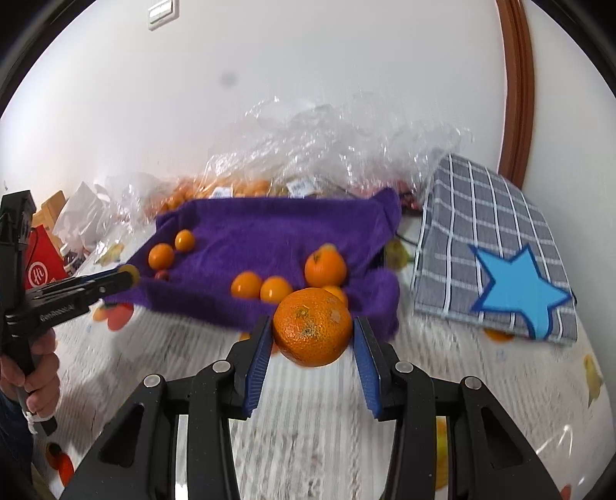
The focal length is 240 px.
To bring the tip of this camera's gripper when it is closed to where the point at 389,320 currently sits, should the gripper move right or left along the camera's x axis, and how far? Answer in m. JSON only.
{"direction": "right", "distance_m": 0.063}

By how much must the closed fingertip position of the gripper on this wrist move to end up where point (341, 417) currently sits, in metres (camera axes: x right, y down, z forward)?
(0.021, 0.081, 0.020)

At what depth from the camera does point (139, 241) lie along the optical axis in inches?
14.36

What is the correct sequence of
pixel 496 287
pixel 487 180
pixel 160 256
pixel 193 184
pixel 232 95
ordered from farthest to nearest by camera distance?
pixel 193 184 → pixel 232 95 → pixel 487 180 → pixel 160 256 → pixel 496 287

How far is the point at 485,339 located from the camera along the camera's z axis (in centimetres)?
17.9

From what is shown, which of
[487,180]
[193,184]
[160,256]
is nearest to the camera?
[160,256]

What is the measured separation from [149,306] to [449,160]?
0.500m

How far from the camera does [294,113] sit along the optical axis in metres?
0.413

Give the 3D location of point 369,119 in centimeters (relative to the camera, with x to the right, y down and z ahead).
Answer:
(8.0, -19.7, 27.9)

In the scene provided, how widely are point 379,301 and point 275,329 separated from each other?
0.360 feet

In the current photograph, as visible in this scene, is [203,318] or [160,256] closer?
[203,318]

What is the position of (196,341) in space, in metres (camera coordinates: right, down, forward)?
(-0.116, 0.080, 0.208)

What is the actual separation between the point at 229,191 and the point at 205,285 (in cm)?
22.1

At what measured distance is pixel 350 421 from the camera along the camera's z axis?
0.146 meters

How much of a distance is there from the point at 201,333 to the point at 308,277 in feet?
0.411

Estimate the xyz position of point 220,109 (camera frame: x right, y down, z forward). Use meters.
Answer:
(-0.200, -0.332, 0.410)

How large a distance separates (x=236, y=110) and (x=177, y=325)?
0.437 meters

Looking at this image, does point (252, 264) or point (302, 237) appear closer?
point (252, 264)

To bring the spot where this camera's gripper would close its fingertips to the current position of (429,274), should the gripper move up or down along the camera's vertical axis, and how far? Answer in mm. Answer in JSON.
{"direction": "up", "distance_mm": 23}

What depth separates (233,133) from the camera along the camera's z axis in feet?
1.343

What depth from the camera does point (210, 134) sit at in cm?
44.5

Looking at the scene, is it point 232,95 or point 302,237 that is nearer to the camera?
point 302,237

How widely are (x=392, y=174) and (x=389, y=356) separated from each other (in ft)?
1.031

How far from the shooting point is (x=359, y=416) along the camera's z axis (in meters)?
0.148

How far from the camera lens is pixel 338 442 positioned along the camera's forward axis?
5.26 inches

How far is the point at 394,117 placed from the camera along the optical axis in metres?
0.271

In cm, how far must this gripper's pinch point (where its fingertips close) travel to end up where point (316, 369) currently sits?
7.7
